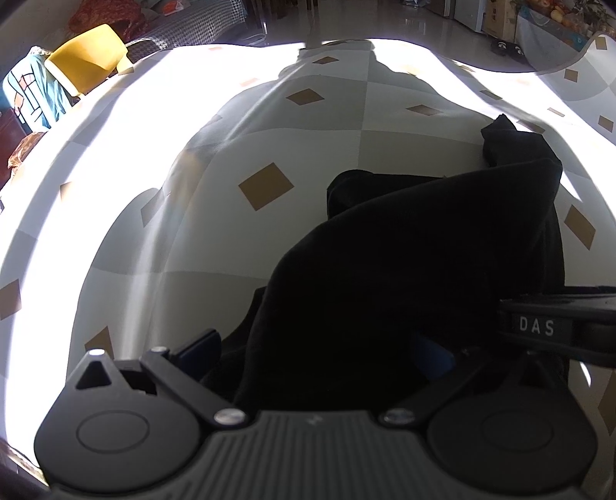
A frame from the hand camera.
From the lens, pixel <249, 24> is about 1434 mm away.
The distance between the camera and pixel <375, 166> comes out to 261 mm.
The z-distance from the camera to pixel <191, 169> is 316 mm.
The depth of pixel <227, 39> is 1238 mm.
The image puts pixel <310, 281> at a depth of 134 mm.
Pixel <331, 309> sits 135 mm from the camera.
From the lens, pixel <198, 77> is about 480 mm away.
